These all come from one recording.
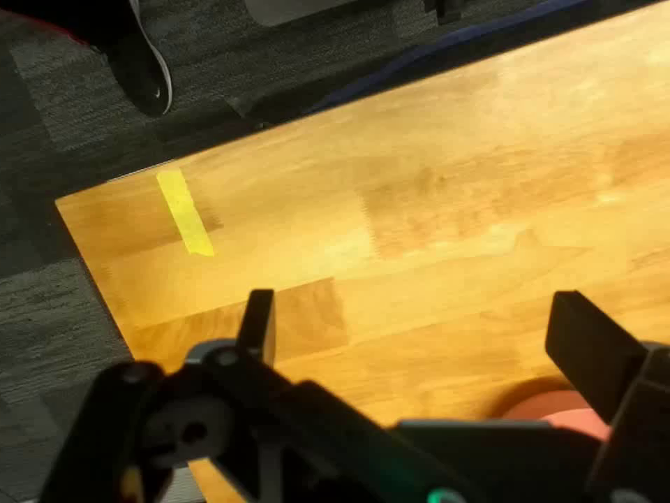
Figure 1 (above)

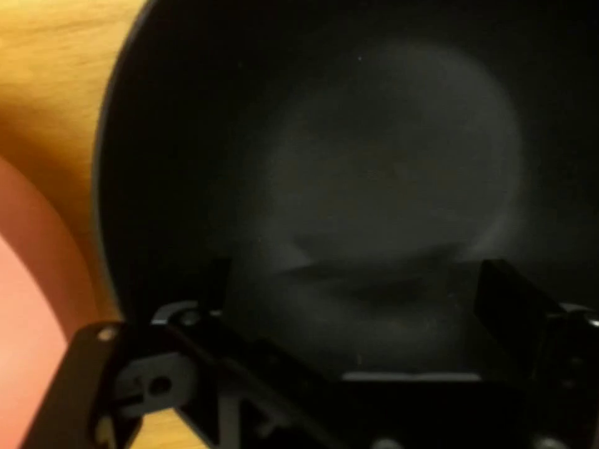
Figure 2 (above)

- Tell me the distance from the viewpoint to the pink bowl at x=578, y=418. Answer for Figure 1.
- About 512 mm.
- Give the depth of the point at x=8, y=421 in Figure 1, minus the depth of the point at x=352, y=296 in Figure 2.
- 1408 mm.
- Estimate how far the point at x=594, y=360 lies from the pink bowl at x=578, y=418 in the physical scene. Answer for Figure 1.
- About 434 mm.
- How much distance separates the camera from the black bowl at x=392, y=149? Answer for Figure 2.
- About 170 mm.
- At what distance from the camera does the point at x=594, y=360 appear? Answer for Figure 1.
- About 137 mm.
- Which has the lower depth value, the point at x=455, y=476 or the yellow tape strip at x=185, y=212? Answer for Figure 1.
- The point at x=455, y=476.
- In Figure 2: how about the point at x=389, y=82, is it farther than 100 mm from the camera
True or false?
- True.
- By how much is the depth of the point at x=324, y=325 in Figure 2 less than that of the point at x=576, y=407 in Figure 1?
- 308 mm.
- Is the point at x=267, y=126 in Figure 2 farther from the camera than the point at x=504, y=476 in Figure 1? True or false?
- True.
